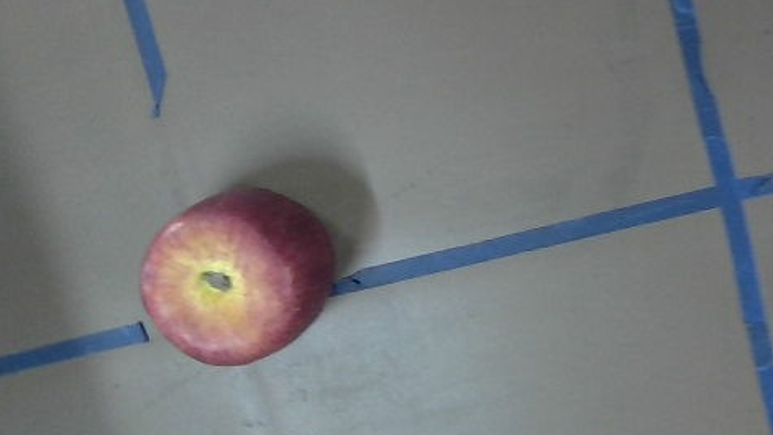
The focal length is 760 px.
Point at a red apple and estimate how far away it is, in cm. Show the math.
Position in the image: (237, 278)
Endpoints: (159, 329), (319, 223)
Apparent span = √((319 − 159)² + (329 − 223)²) = 192 px
Actual span ≈ 7.8 cm
Depth = focal length × actual span ÷ apparent span = 760 × 7.8 ÷ 192 = 30.9 cm
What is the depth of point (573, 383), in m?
0.360
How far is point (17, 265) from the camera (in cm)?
37.2
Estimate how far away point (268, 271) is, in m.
0.303
